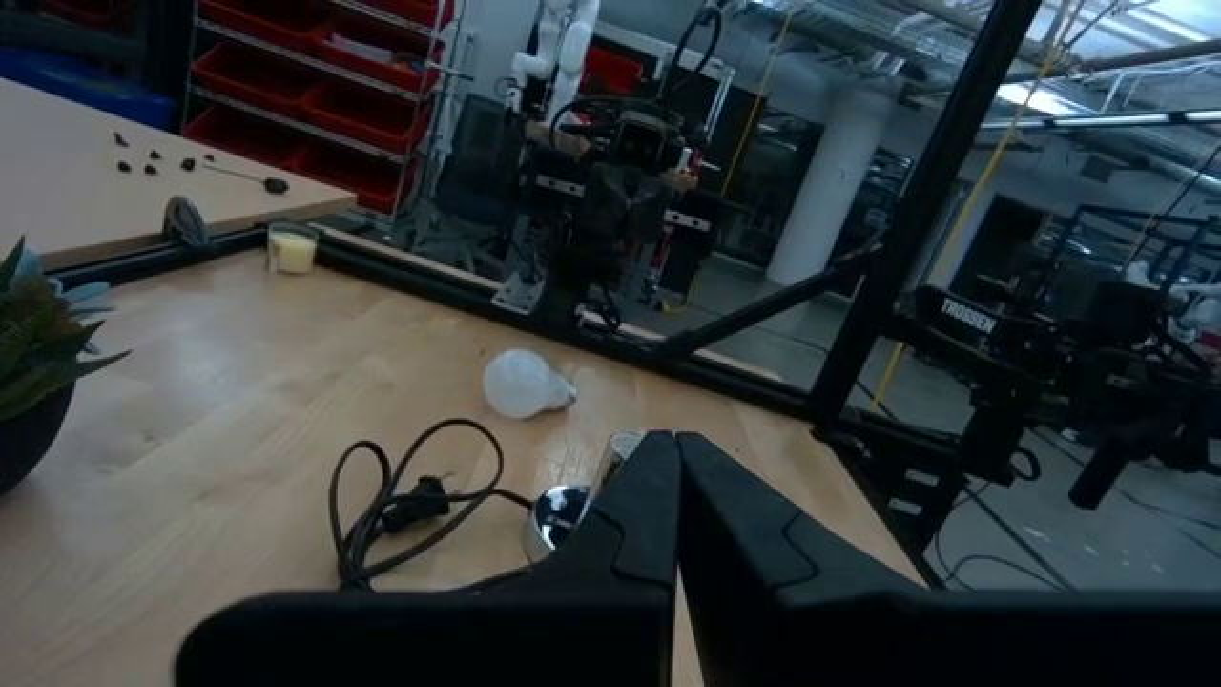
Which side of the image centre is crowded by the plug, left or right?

Left

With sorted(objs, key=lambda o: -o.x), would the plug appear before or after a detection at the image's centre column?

After

